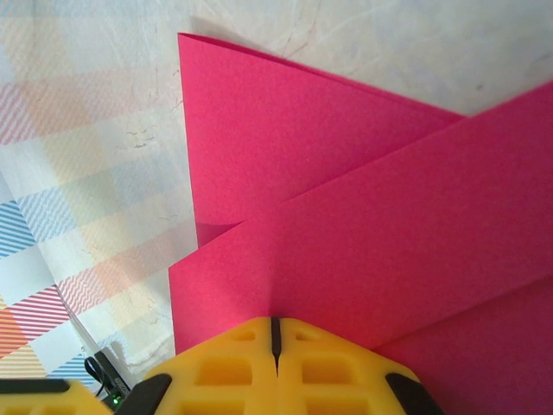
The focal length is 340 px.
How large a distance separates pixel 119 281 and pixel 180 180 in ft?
0.481

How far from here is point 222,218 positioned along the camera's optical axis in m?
0.090

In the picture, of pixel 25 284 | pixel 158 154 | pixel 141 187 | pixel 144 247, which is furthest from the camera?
pixel 25 284

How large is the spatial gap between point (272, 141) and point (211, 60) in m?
0.021

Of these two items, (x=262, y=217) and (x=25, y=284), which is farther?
(x=25, y=284)

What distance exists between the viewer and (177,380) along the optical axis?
0.061 meters

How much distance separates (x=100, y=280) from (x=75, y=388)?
17.0cm

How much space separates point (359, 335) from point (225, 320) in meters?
0.052

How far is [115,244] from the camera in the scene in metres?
0.190

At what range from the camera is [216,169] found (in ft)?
0.268

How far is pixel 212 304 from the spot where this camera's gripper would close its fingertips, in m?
0.028

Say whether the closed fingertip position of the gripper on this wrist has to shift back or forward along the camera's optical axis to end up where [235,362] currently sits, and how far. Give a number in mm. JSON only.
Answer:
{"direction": "back", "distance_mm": 23}

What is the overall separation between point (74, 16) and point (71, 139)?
7.5 centimetres

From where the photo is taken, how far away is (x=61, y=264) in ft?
1.379

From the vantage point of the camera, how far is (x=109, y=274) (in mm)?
235

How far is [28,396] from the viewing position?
0.110 metres

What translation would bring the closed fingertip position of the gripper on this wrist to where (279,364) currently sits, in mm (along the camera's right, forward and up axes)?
(0, -27, 5)

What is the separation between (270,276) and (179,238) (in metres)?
0.051

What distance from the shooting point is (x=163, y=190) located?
4.53 inches

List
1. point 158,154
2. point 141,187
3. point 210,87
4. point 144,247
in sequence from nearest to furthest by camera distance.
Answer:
point 210,87 → point 158,154 → point 141,187 → point 144,247

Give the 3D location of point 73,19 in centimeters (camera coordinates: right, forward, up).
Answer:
(-6.6, 11.2, 6.3)

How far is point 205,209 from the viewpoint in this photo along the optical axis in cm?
9.3

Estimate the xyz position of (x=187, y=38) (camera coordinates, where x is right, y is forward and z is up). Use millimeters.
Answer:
(-17, 70, 35)

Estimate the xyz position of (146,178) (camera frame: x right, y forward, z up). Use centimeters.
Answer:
(-4.5, 12.1, 1.1)

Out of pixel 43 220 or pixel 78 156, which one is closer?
pixel 78 156

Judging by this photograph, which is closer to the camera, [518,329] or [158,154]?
[518,329]

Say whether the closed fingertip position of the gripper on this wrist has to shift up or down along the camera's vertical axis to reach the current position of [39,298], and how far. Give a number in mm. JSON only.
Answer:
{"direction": "down", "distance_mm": 127}
